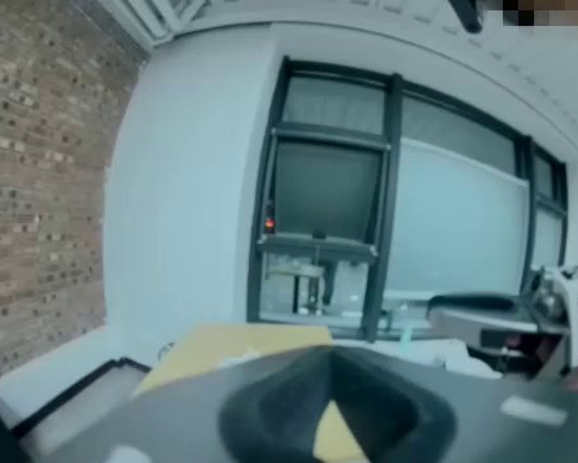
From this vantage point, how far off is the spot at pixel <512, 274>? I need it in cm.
The camera is 114.2 cm from the spot at pixel <512, 274>.
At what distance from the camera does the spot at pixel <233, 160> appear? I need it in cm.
110.6 cm, roughly.
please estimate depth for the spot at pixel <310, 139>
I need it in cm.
Estimated at 137.6 cm.
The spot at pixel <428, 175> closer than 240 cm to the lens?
Yes.
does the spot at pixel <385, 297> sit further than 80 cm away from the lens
Yes.
